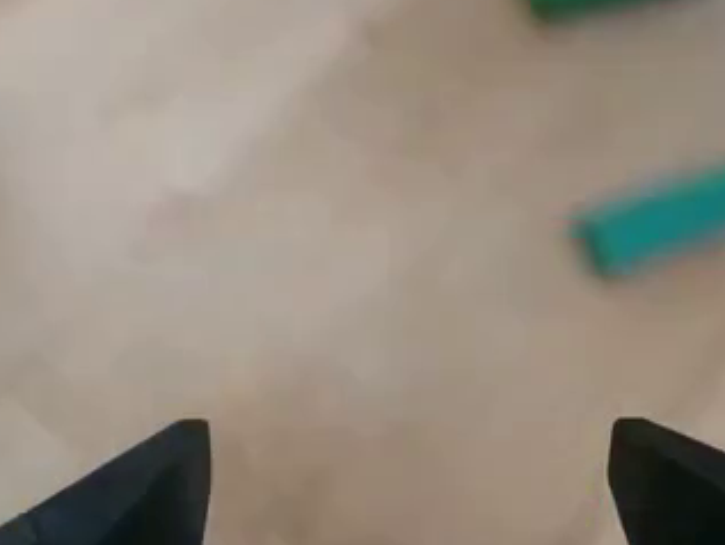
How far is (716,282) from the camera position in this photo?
0.305 m

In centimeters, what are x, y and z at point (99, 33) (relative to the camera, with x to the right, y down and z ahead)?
(-9.6, -8.6, 27.2)

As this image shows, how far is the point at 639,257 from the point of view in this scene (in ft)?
0.932

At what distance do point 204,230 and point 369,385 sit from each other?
0.082 metres

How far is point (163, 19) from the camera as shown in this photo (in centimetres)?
27.7

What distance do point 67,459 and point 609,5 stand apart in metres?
0.273

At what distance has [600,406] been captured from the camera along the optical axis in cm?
28.7

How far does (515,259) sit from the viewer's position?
0.289 metres

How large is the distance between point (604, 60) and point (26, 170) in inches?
8.95

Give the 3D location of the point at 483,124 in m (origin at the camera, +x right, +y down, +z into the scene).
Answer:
(0.047, -0.057, 0.295)

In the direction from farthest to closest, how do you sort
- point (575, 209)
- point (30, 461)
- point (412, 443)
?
1. point (575, 209)
2. point (412, 443)
3. point (30, 461)

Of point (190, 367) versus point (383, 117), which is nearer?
point (190, 367)

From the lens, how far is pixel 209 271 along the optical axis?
266 millimetres

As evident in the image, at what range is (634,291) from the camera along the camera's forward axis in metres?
0.297

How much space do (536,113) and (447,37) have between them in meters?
0.046

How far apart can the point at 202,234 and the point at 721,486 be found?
21.5 cm

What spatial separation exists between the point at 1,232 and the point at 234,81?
100mm

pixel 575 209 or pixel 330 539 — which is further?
pixel 575 209

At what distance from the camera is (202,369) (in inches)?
10.26

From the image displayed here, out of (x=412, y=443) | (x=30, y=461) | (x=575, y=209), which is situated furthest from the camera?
(x=575, y=209)

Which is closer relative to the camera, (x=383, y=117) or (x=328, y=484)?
(x=328, y=484)

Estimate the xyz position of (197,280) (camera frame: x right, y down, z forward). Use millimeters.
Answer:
(-59, 3, 265)

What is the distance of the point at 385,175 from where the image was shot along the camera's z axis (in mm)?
284
